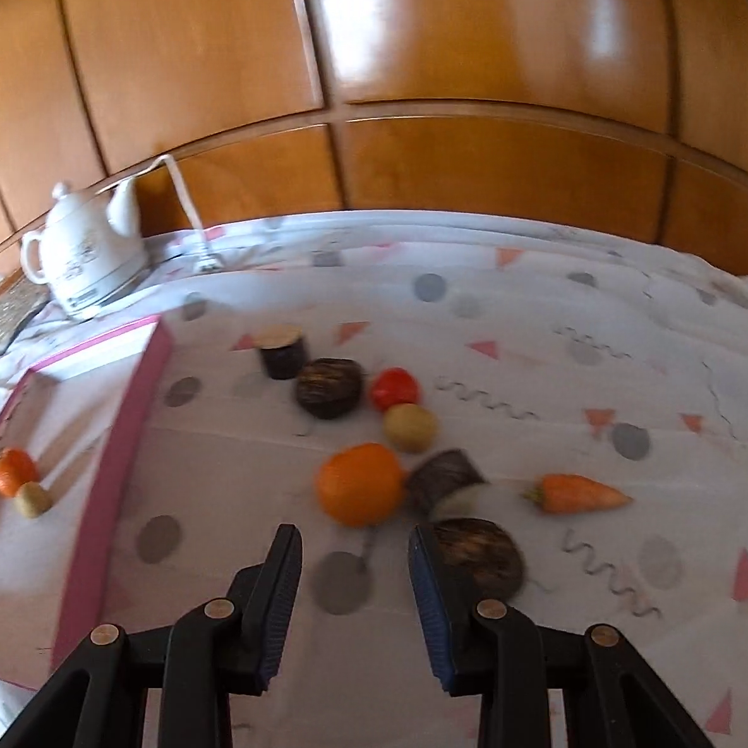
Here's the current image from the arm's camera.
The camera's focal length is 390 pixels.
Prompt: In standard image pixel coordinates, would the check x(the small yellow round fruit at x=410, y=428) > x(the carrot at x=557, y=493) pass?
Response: No.

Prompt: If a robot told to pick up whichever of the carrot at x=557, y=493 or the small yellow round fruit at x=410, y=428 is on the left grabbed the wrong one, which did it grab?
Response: The carrot.

